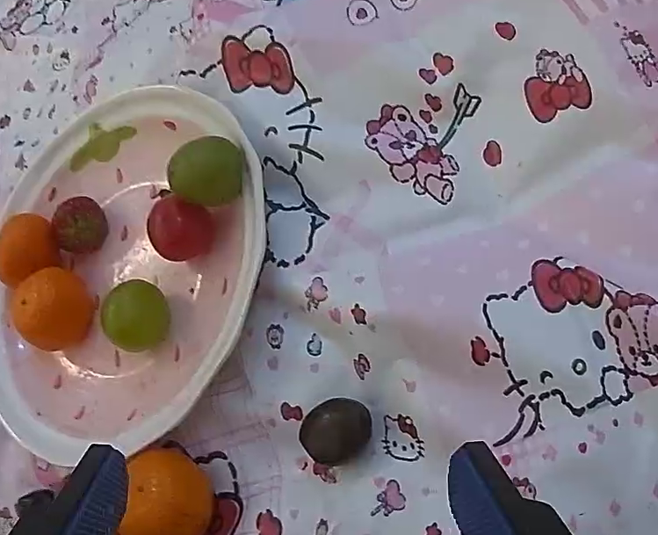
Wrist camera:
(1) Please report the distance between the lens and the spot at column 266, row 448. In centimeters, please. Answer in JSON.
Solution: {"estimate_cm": 20.4}
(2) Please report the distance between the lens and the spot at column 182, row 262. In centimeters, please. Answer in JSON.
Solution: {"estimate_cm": 25.5}
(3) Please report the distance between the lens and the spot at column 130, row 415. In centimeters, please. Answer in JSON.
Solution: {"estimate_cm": 22.8}
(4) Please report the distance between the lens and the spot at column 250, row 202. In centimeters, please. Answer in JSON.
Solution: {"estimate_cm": 22.3}
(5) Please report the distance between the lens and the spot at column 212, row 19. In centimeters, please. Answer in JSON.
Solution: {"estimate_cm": 26.5}
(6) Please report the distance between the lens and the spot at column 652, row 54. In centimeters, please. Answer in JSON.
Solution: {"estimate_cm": 16.7}
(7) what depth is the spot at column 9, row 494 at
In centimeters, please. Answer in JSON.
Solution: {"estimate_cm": 24.6}
